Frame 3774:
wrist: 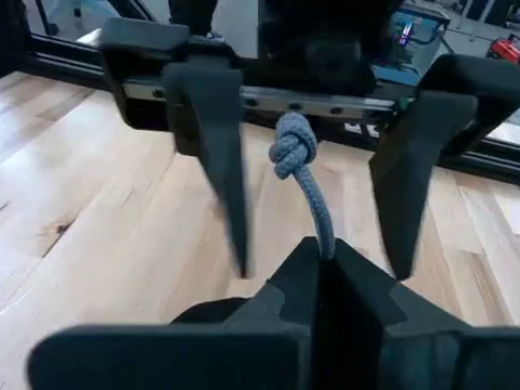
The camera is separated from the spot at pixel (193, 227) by 30 cm.
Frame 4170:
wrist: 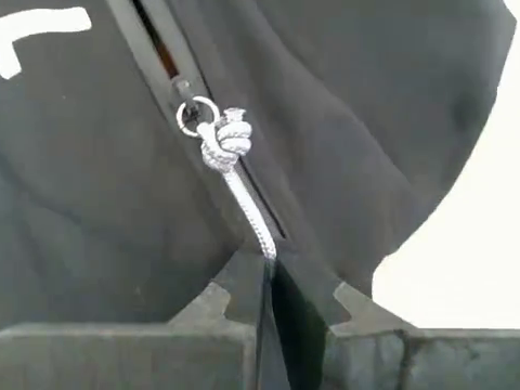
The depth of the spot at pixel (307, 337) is 7 cm.
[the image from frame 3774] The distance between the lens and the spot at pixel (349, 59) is 16 cm.
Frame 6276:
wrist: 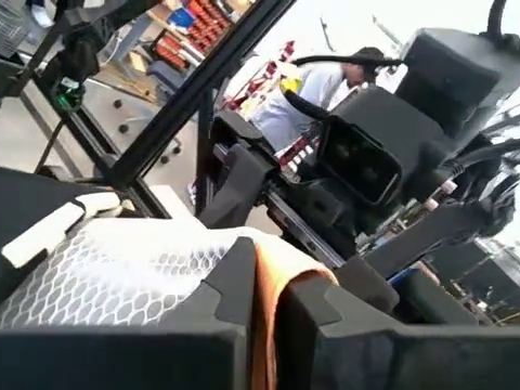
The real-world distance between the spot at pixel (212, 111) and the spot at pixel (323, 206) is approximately 37 cm.
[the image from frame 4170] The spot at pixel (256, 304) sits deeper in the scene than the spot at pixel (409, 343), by 3 cm.
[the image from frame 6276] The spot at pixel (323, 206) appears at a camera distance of 22 cm.
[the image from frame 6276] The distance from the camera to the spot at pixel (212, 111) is 54 cm.
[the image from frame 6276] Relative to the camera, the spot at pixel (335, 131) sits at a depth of 21 cm.
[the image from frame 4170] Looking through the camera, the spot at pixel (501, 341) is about 4 cm away.
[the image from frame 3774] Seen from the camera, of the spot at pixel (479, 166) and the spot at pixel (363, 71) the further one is the spot at pixel (479, 166).
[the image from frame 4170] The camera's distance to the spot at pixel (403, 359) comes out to 4 cm.
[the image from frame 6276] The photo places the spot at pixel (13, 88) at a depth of 164 cm.
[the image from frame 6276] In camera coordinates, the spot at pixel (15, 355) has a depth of 3 cm.
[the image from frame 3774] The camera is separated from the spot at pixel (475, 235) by 33 cm.
